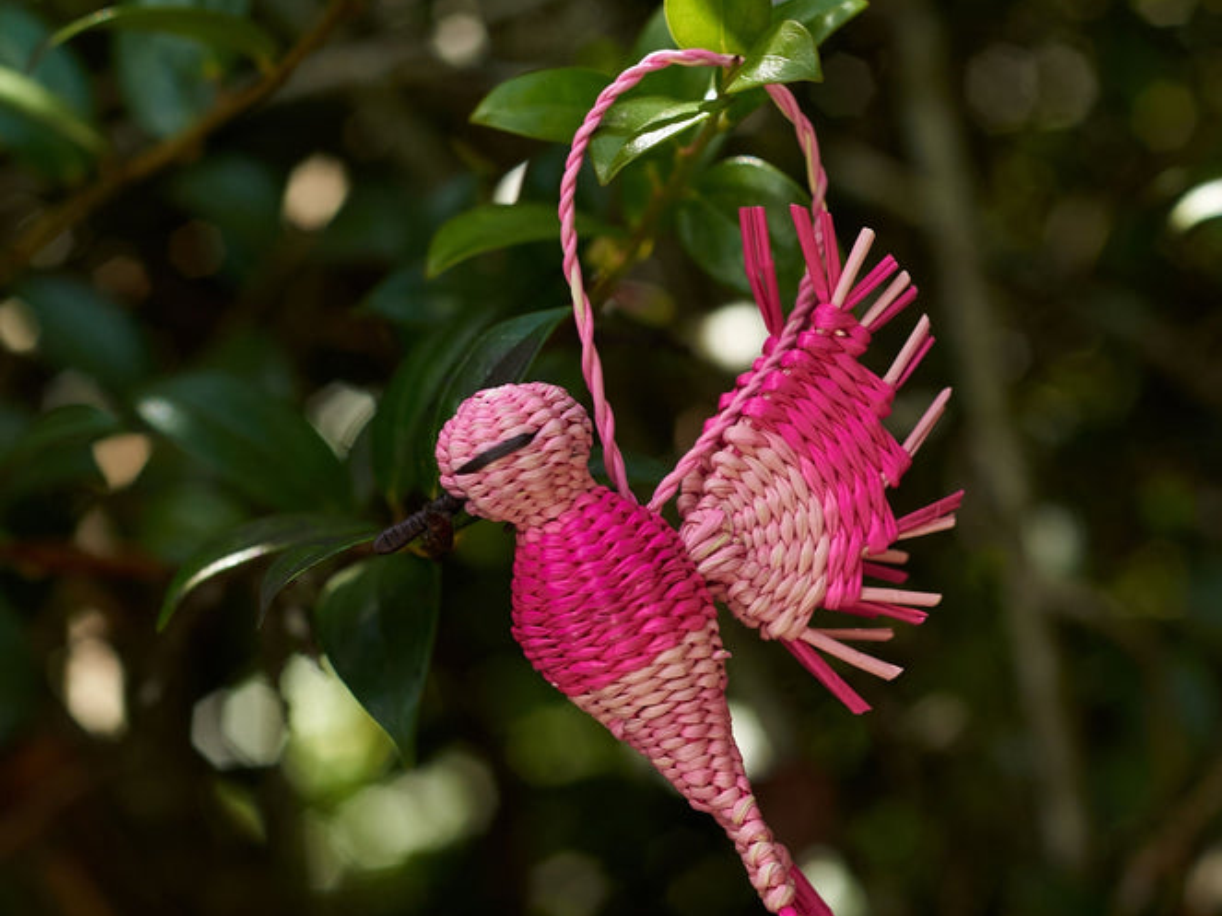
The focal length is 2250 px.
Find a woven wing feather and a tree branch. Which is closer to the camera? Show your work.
Woven wing feather: pixel (815, 461), depth ~ 32.8 cm
Tree branch: pixel (987, 397), depth ~ 62.4 cm
Comparison: 32.8 < 62.4
Closer: woven wing feather
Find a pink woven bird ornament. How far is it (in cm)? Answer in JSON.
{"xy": [741, 557], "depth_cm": 33.0}
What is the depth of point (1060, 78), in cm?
75.3
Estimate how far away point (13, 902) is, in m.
0.73
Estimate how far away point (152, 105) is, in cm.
47.2
